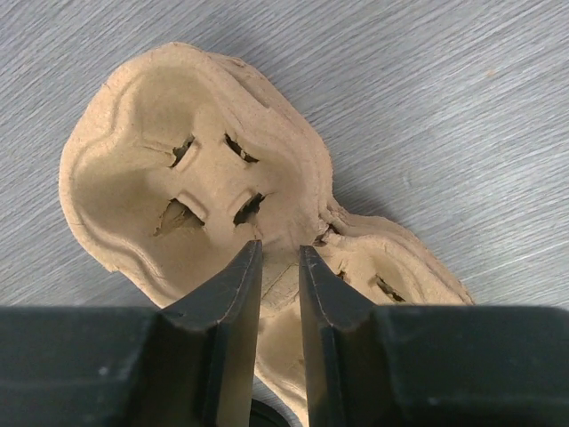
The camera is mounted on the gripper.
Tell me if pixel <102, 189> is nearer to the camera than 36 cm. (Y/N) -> Y
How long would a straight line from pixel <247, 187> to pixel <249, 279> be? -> roughly 7.3 cm
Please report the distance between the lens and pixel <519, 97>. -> roughly 18.6 cm
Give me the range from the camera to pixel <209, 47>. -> roughly 20.5 cm
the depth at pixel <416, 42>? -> roughly 18.8 cm
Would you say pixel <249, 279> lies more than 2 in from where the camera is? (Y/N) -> Y
